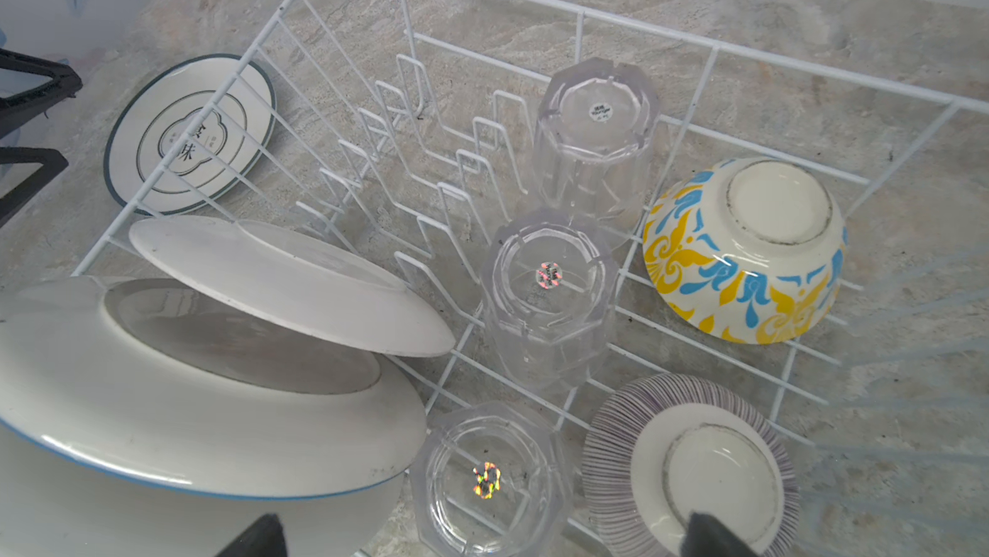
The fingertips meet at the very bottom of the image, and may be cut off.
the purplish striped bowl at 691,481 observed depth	19.4 centimeters.
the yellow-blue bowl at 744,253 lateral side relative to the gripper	Right.
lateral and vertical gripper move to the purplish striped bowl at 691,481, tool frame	Right by 9.7 centimeters; down by 7.1 centimeters.
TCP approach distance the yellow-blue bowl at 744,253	15.7 centimeters.
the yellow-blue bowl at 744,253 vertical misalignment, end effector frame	Up by 0.2 centimeters.
